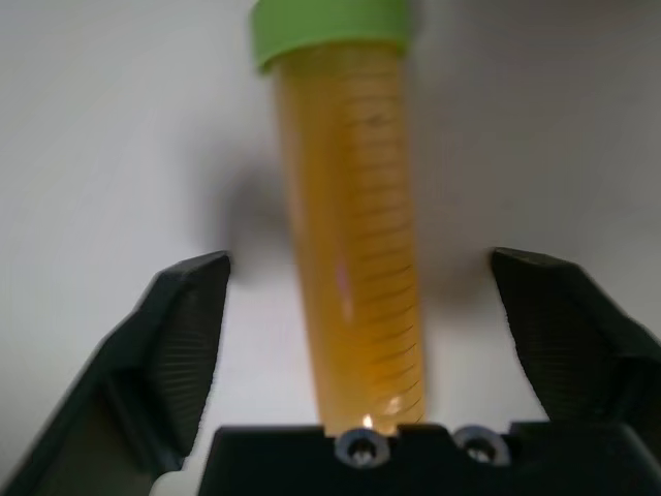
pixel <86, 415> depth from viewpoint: 0.06 metres
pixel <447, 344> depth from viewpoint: 0.11 metres
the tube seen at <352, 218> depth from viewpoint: 0.10 metres
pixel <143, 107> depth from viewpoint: 0.11 metres
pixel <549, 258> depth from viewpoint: 0.09 metres
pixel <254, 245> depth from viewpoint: 0.11 metres
